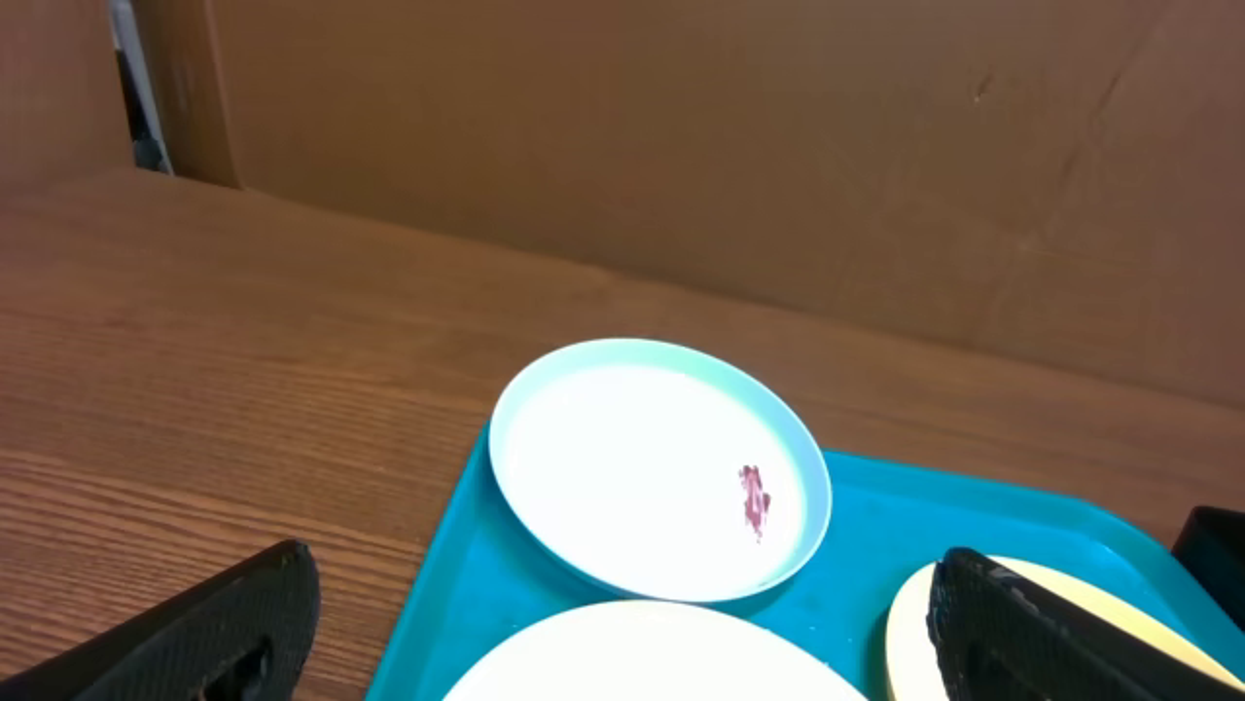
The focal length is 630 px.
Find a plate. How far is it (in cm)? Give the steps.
Position in the image: (664, 479)
Opposite edges: (488, 442), (829, 499)
Size in pixels = √((829 - 488)² + (499 - 442)²) = 346 px
Physical size ≈ 18.2 cm
Distance = focal length × physical size / size in pixels = 630 × 18.2 / 346 = 33.1 cm
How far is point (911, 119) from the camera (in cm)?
51.9
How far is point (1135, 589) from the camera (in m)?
0.358
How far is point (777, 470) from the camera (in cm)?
36.4
